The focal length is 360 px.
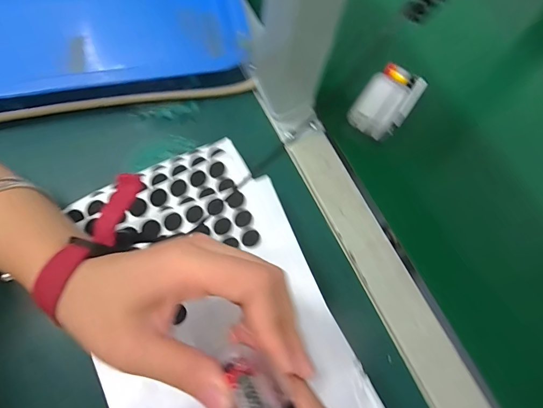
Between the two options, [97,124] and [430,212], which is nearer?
[97,124]

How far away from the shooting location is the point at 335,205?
322mm

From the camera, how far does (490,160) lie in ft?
2.449

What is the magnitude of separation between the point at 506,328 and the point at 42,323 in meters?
0.685

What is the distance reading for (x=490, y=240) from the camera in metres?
0.716

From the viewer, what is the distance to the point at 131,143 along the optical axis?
329 millimetres

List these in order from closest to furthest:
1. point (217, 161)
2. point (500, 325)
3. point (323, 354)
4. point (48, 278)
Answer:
point (48, 278) < point (323, 354) < point (217, 161) < point (500, 325)

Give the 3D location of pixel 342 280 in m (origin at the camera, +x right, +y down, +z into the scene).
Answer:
(0.060, 0.064, 0.306)

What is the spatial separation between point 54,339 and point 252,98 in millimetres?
260

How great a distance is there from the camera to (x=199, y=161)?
11.72 inches

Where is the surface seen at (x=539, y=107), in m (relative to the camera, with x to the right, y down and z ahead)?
(0.519, -0.186, 0.703)

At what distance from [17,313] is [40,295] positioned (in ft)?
0.396

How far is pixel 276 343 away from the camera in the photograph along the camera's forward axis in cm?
15.1

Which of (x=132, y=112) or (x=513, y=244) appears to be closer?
(x=132, y=112)

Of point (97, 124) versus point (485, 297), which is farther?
point (485, 297)

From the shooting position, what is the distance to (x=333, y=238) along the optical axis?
31.5 centimetres

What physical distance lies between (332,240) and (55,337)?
0.229m

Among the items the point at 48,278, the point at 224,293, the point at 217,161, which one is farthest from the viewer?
the point at 217,161

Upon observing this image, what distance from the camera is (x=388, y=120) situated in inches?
13.43

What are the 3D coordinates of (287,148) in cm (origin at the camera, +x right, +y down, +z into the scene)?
(1.5, -5.2, 33.7)

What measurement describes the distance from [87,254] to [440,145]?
0.764 m

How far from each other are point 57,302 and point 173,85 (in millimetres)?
233

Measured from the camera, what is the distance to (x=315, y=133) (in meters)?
0.345
